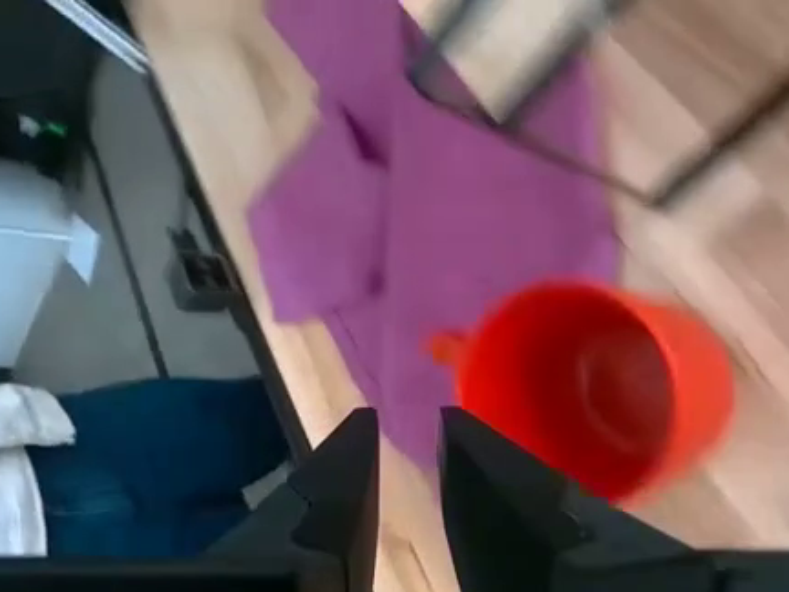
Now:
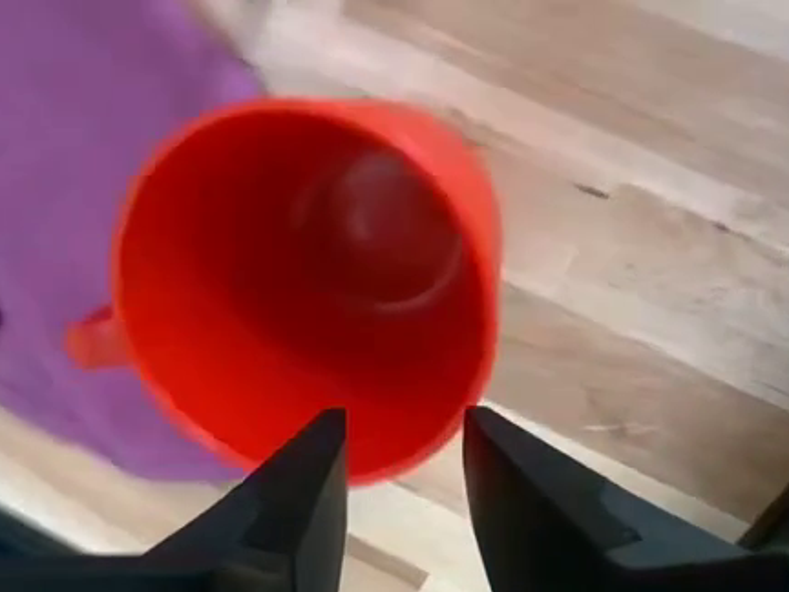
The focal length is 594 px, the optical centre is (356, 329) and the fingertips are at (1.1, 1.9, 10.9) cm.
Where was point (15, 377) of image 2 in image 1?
[357, 332]
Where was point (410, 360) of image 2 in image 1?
[602, 470]
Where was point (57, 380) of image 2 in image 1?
[384, 351]
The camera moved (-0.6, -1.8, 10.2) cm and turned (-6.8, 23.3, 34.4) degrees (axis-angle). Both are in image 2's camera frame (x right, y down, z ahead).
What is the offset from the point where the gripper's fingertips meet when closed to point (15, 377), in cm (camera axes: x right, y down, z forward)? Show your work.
Same point in image 1: (357, 332)
Lens distortion: small
Corrected for the turn = (357, 332) rotated by (6.8, -23.3, -34.4) degrees = (96, 337)
Shift in x = 96 - 15 = 81 px
Pixels from centre = 96 - 356 = -260 px
Depth = (focal length · move right - pixels from centre · move ahead) / shift = (594 · (-0.6) - (-260) · 10.2) / 81 = (-356.4 - (-2652)) / 81 = 2295.6 / 81 = 28.3 cm
Right of the camera ≈ -16.4 cm
Down from the camera ≈ 2.3 cm
From the fingertips = (right, down, depth) - fingertips = (-16.4, 2.3, 28.3) - (1.1, 1.9, 10.9) = (-17.5, 0.4, 17.4) cm
Is that point where the fingertips would close? no
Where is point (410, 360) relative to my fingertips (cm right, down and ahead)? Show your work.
Same point in image 1: (602, 470)
Lens distortion: small
Corrected for the turn = (602, 470) rotated by (6.8, -23.3, -34.4) degrees = (372, 311)
Shift in y = 311 - 360 = -49 px
Pixels from centre = 311 - 329 = -18 px
Depth = (focal length · move down - pixels from centre · move ahead) / shift = (594 · (-1.8) - (-18) · 10.2) / (-49) = (-1069.2 - (-183.6)) / (-49) = -885.6 / (-49) = 18.1 cm
Right of the camera = (x - centre x) · depth / focal length = (410 - 356) · 18.1 / 594 = 1.6 cm
Down from the camera = (y - centre y) · depth / focal length = (360 - 329) · 18.1 / 594 = 0.9 cm
From the fingertips = (right, down, depth) - fingertips = (1.6, 0.9, 18.1) - (1.1, 1.9, 10.9) = (0.5, -1.0, 7.2) cm
Is that point where the fingertips would close? no
